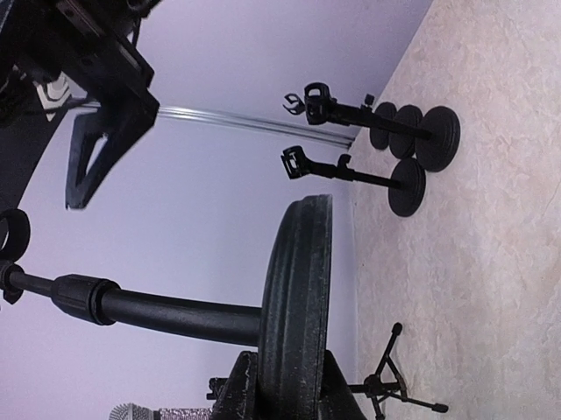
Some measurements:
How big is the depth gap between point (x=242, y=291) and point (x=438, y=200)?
About 0.234 m.

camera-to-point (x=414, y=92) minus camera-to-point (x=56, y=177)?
About -0.170 m.

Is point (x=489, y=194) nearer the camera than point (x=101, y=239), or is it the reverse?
Point (x=489, y=194).

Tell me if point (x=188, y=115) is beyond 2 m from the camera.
No.

